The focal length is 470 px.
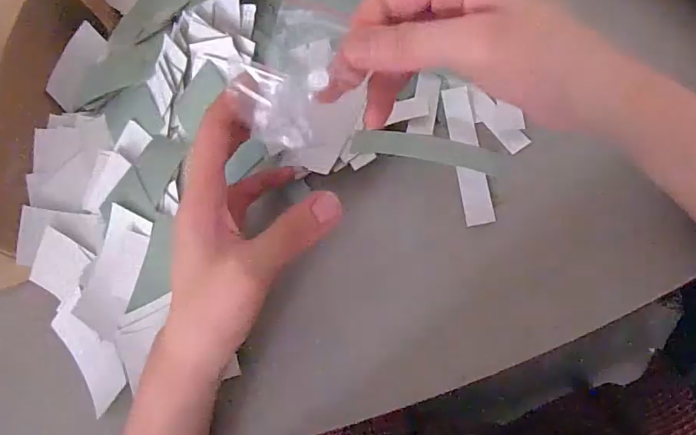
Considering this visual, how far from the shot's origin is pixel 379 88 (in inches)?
9.46

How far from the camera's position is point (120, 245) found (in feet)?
1.163

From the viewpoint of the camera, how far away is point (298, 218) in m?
0.257

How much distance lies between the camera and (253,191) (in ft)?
1.055

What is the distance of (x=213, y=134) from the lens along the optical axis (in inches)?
9.63

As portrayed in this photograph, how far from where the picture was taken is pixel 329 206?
25.8 centimetres
